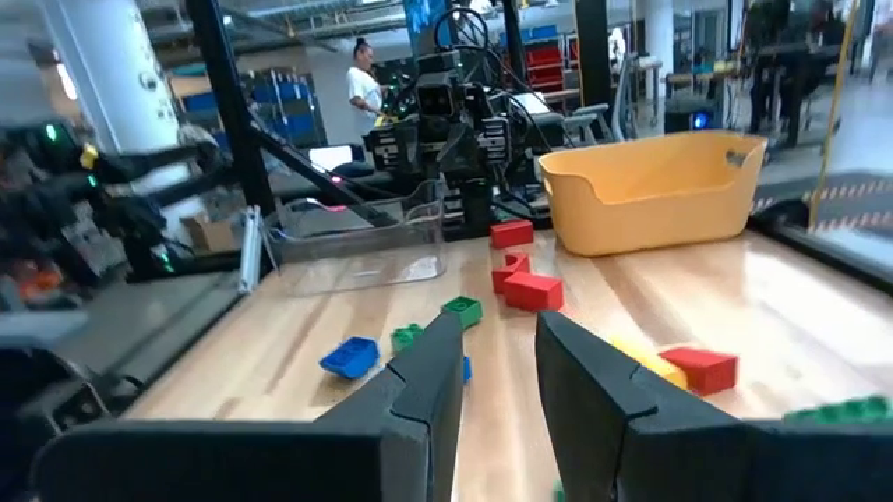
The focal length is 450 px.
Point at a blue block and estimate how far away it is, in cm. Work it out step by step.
Position in the image: (352, 360)
Edge pixels: (334, 373), (375, 341)
Size in pixels = √((375 - 334)² + (373 - 341)²) = 52 px
True size ≈ 4.9 cm
Distance = focal length · true size / size in pixels = 450 · 4.9 / 52 = 42.4 cm
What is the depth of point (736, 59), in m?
4.264
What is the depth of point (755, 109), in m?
4.376
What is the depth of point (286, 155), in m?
0.725
